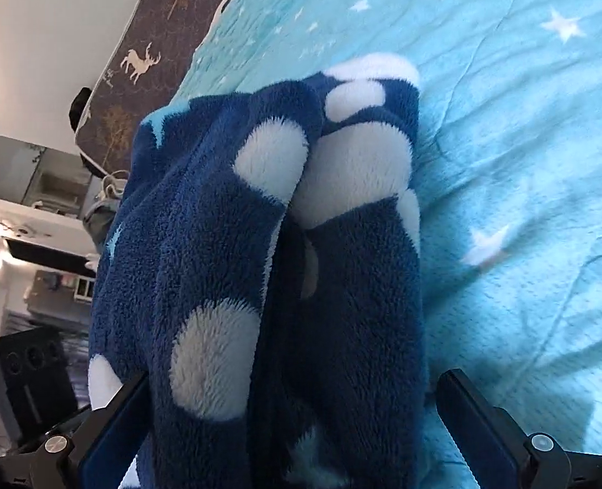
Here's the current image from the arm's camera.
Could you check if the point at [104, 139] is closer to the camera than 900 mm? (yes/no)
no
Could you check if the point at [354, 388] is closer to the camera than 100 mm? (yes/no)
yes
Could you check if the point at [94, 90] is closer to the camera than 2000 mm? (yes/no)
yes
